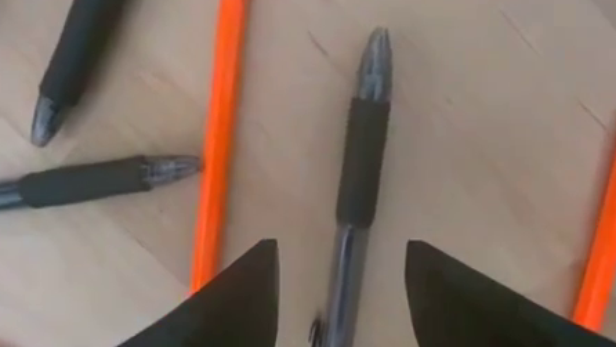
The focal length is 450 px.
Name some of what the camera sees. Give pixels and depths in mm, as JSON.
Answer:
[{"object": "black pen", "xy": [351, 201], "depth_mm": 126}]

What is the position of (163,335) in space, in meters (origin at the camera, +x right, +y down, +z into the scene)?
(-0.020, 0.023, 0.062)

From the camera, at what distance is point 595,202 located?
0.413ft

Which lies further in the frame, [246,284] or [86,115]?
[86,115]

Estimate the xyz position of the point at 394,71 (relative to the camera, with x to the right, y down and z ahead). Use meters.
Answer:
(0.024, -0.028, 0.124)

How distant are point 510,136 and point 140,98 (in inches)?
4.22

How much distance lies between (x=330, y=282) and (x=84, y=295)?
8.2 centimetres

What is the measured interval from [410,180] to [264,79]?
2.01 inches

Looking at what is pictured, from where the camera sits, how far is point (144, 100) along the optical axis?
0.432 feet

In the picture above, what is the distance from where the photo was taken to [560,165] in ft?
0.410

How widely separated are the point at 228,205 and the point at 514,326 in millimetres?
92

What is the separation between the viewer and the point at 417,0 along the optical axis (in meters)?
0.120

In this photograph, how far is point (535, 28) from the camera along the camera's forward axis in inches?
4.67

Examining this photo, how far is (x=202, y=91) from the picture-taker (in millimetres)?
130

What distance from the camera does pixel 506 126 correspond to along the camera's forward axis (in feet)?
0.407

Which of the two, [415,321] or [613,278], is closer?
[415,321]

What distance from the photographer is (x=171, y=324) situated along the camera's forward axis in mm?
65

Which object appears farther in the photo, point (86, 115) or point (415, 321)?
point (86, 115)
